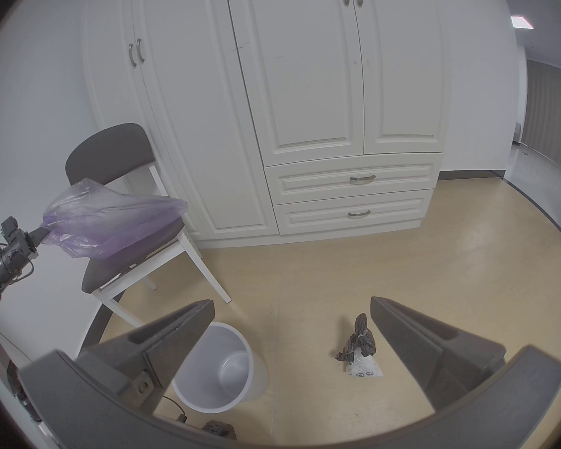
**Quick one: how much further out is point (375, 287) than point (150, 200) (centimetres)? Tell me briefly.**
Just about 14 cm.

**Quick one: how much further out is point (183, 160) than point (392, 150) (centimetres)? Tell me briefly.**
Just about 9 cm.

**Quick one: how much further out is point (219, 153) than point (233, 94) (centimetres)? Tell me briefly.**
Just about 14 cm.

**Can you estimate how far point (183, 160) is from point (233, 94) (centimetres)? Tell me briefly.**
Just about 34 cm.

